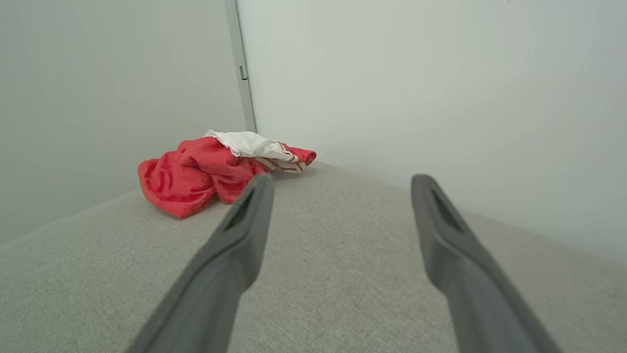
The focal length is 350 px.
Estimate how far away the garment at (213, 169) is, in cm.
44.6
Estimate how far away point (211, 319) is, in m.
0.070
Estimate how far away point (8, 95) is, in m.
0.597
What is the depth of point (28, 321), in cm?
29.3
